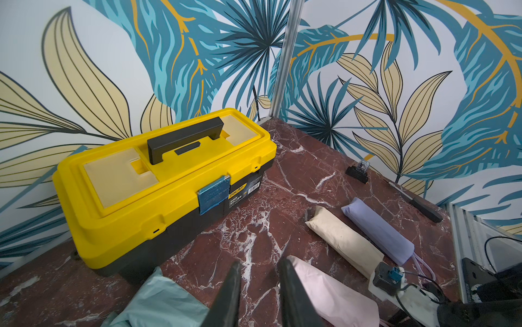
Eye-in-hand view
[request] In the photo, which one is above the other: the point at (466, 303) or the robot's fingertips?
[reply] the robot's fingertips
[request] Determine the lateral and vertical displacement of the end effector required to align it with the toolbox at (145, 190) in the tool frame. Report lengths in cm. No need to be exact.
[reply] 16 cm left, then 6 cm down
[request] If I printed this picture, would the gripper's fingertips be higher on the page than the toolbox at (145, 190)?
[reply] no
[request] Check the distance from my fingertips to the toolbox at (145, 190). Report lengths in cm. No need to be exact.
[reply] around 23 cm
